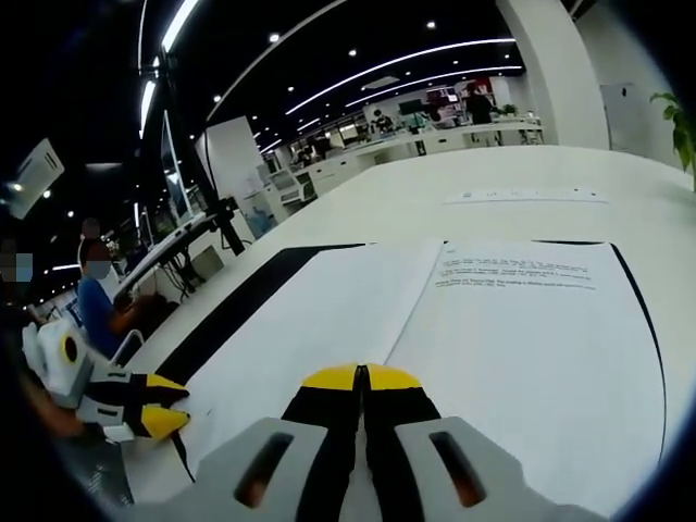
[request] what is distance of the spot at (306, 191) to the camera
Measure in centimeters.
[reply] 298.6
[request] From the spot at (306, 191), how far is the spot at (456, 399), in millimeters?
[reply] 3181
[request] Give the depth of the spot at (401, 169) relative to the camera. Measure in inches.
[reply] 27.4
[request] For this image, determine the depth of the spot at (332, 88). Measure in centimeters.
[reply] 410.4
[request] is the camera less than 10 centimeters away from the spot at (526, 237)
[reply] no
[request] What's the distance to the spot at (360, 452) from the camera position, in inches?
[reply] 3.4
